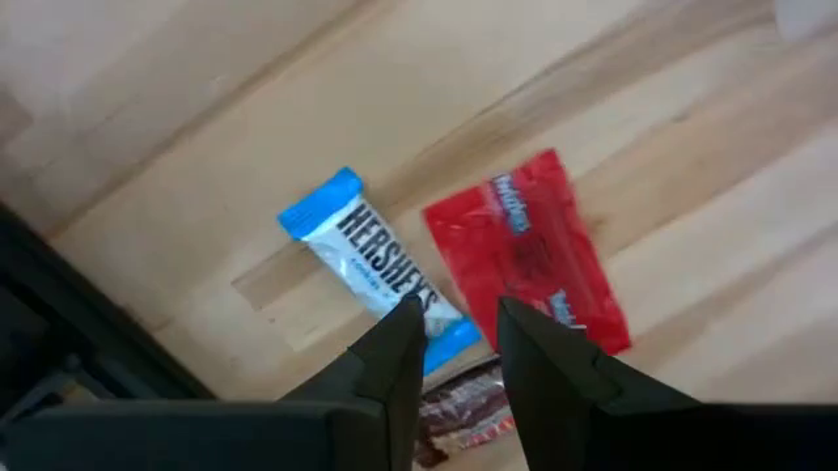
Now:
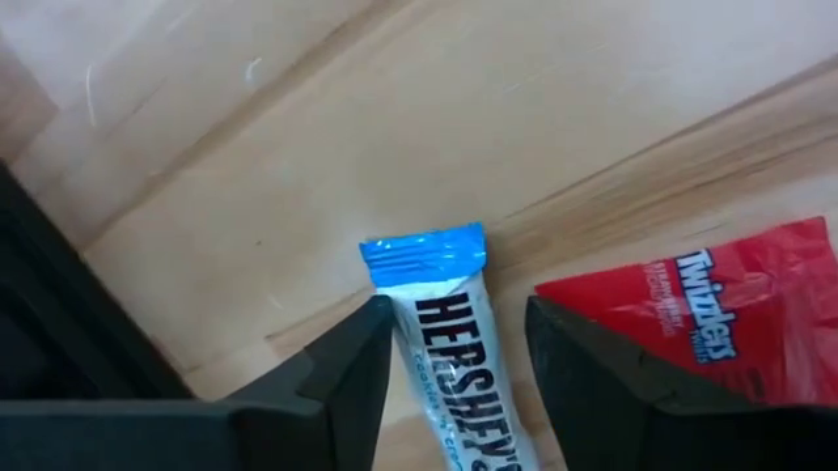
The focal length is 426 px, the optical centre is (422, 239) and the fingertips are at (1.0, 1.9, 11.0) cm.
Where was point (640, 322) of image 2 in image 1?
[481, 218]
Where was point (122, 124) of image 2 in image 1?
[97, 128]
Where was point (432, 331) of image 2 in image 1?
[355, 236]
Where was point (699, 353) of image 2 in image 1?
[514, 230]
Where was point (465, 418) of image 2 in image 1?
[395, 280]
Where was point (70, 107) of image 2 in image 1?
[44, 117]
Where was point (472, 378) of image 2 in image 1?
[389, 251]
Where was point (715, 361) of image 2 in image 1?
[522, 233]
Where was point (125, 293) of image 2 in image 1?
[96, 270]
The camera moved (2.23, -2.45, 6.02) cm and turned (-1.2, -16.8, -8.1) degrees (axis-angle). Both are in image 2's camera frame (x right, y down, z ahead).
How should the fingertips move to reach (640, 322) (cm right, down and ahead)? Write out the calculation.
In image 1: (481, 218)
Lens distortion: small
Corrected for the turn = (481, 218) rotated by (1.2, 16.8, 8.1) degrees = (621, 225)
Disparity in y = 225 - 322 = -97 px
Pixels from centre = 225 - 239 = -14 px
Depth = (focal length * move down - pixels from centre * move ahead) / disparity = (426 * (-2.45) - (-14) * 6.02) / (-97) = (-1043.7 - (-84.28)) / (-97) = -959.42 / (-97) = 9.9 cm
Right of the camera = (x - centre x) * depth / focal length = (640 - 422) * 9.9 / 426 = 5.1 cm
Down from the camera = (y - centre y) * depth / focal length = (322 - 239) * 9.9 / 426 = 1.9 cm
Offset = (right, down, depth) - fingertips = (5.1, 1.9, 9.9) - (1.0, 1.9, 11.0) = (4.1, 0.0, -1.1) cm
Between the fingers? maybe
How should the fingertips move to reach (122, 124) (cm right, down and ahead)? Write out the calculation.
In image 1: (97, 128)
Lens distortion: small
Corrected for the turn = (97, 128) rotated by (1.2, 16.8, 8.1) degrees = (276, 105)
Disparity in x = 276 - 122 = 154 px
Pixels from centre = 276 - 422 = -146 px
Depth = (focal length * move right - pixels from centre * move ahead) / disparity = (426 * 2.23 - (-146) * 6.02) / 154 = (949.98 - (-878.92)) / 154 = 1828.9 / 154 = 11.9 cm
Right of the camera = (x - centre x) * depth / focal length = (122 - 422) * 11.9 / 426 = -8.4 cm
Down from the camera = (y - centre y) * depth / focal length = (124 - 239) * 11.9 / 426 = -3.2 cm
Offset = (right, down, depth) - fingertips = (-8.4, -3.2, 11.9) - (1.0, 1.9, 11.0) = (-9.4, -5.1, 0.9) cm
Between the fingers? no
